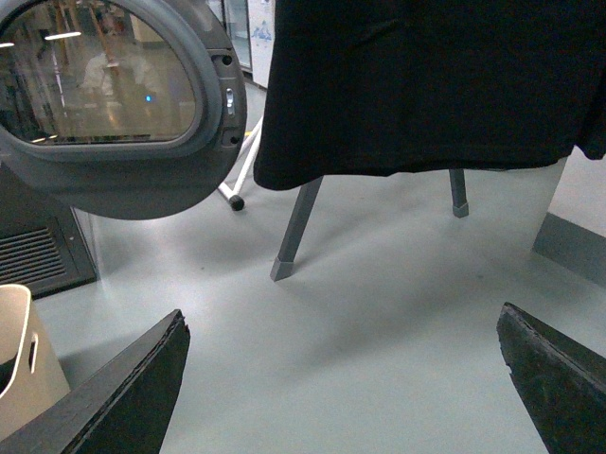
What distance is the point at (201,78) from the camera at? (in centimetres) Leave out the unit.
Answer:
54.4
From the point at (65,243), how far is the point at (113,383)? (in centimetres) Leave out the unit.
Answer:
97.4
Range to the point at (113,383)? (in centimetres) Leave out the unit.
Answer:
7.1
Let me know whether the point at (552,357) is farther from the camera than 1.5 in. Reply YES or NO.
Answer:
YES
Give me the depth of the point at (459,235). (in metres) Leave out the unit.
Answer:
1.208
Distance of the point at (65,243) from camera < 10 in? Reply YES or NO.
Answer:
NO
